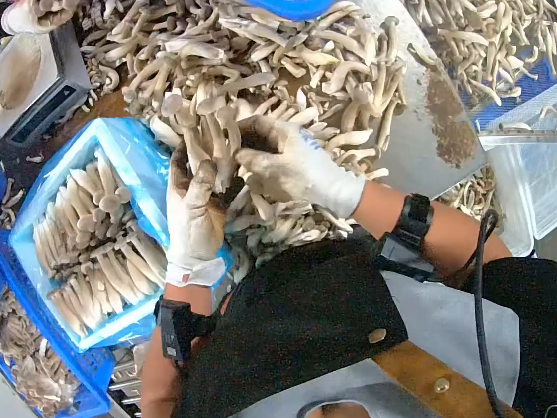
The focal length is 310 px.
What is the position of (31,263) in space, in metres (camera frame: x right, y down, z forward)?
(-0.515, 0.117, 0.482)

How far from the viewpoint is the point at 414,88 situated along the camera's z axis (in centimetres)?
47.6

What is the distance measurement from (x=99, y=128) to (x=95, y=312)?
0.345 metres

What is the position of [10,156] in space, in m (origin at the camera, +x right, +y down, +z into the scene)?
(-0.717, -0.144, 0.580)

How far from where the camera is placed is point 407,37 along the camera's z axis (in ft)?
1.497

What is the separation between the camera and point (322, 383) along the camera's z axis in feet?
0.693

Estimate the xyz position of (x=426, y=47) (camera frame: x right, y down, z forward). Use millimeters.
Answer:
(278, -291, 457)

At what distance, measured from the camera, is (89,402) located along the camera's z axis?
548 mm

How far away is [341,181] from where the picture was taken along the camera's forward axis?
1.029 feet

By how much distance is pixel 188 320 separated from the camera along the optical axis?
31.3 cm

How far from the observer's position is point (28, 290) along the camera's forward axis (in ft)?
1.592

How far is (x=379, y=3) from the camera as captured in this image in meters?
0.442

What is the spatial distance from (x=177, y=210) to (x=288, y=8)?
0.931 feet

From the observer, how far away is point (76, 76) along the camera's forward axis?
477 mm
